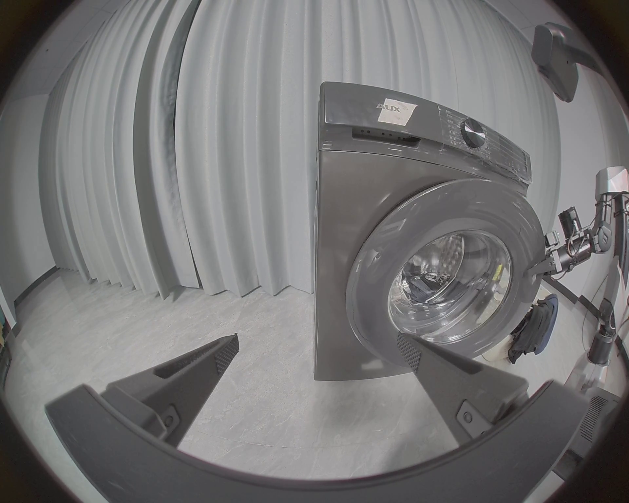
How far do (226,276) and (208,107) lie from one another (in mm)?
907

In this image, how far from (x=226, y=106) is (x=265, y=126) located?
226 mm

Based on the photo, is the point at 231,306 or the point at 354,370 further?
the point at 231,306

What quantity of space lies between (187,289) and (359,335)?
116.3cm

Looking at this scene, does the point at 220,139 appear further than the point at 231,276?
No

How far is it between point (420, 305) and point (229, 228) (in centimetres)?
86.9

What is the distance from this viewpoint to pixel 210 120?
23.34 inches

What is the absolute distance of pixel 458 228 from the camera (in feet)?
0.920

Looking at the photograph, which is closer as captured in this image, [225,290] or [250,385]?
[250,385]

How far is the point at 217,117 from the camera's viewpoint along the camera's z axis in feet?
1.900

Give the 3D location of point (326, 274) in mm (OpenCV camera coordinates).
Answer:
(26, 47, 341)

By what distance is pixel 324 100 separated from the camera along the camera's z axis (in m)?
0.210

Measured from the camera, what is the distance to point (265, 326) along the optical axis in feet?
2.579

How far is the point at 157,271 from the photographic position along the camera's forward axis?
0.766 metres

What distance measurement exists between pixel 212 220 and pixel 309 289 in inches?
26.31

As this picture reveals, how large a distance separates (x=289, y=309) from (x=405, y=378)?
0.651m

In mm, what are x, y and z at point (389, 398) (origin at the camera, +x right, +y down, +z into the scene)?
(267, 525, 458)

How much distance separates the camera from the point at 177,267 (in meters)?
0.899

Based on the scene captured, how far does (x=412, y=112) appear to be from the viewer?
20.9 centimetres

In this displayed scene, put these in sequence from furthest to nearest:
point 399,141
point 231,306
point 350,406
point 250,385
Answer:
point 231,306
point 250,385
point 350,406
point 399,141

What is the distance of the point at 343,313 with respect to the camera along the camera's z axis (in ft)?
1.237

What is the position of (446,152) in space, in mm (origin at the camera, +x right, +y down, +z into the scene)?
(239, -178, 232)

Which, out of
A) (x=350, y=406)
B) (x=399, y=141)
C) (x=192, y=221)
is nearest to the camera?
(x=399, y=141)
